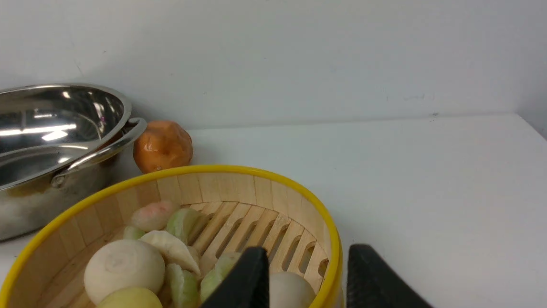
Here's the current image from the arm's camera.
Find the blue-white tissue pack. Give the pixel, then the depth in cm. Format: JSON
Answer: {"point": null, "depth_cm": null}
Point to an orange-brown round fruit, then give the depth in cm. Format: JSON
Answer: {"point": [163, 145], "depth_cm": 45}
